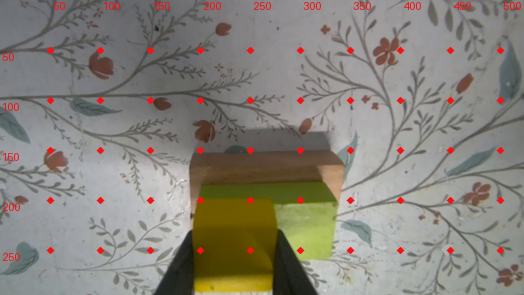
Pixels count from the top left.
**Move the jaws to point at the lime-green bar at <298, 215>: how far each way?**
right by 0.029 m and up by 0.007 m

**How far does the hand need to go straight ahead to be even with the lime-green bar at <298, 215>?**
0.007 m

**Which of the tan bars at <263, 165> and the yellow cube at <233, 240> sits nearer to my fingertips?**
the yellow cube

